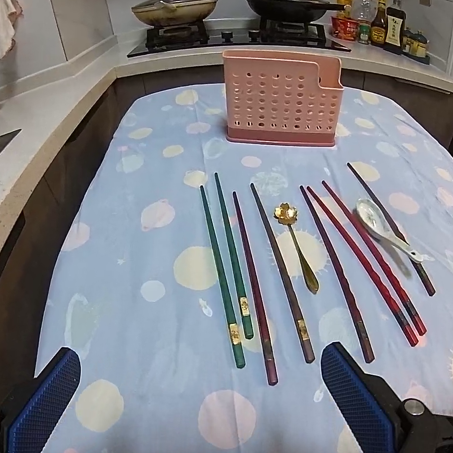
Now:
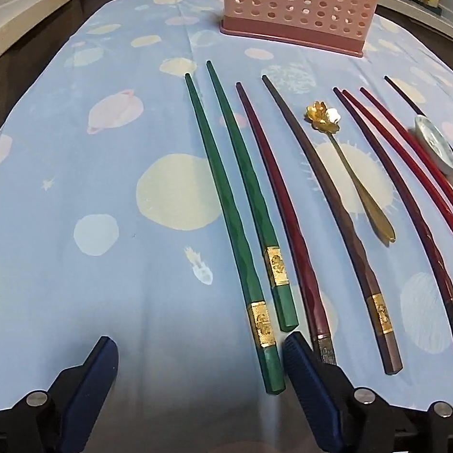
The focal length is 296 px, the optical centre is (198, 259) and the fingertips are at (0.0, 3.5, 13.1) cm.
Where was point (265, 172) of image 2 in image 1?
[244, 255]
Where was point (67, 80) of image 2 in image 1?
[121, 185]
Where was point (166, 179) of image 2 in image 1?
[189, 262]
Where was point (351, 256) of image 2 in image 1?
[289, 300]
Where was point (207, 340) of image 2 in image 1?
[208, 341]
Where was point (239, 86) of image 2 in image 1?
[234, 194]
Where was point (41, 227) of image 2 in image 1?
[120, 286]
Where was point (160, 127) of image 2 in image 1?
[185, 227]
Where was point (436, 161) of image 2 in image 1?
[370, 231]
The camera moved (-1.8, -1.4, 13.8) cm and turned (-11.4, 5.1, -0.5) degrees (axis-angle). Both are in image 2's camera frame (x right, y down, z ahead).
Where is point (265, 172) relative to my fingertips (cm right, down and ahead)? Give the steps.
Match in image 1: (244, 255)
Lens distortion: small
Corrected for the turn = (244, 255) rotated by (11.4, -5.1, 0.5) degrees = (218, 196)
Shift in x = 218 − 265 = -47 px
Pixels from centre = 218 − 198 = 20 px
Depth = (focal length × move right − pixels from centre × move ahead) / shift = (296 × (-1.8) − 20 × 13.8) / (-47) = (-532.8 − 276) / (-47) = -808.8 / (-47) = 17.2 cm
Right of the camera ≈ 4.1 cm
Down from the camera ≈ -5.3 cm
From the fingertips = (right, down, depth) − fingertips = (4.1, -5.3, 17.2) − (0.0, 3.5, 13.1) = (4.1, -8.8, 4.1) cm
Between the fingers? no
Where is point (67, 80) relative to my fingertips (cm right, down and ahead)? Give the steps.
Match in image 1: (121, 185)
Lens distortion: too large to triangulate
Estimated depth ≈ 22.6 cm
Right of the camera ≈ -12.6 cm
Down from the camera ≈ -17.2 cm
From the fingertips = (right, down, depth) − fingertips = (-12.6, -17.2, 22.6) − (0.0, 3.5, 13.1) = (-12.6, -20.7, 9.5) cm
Between the fingers? no
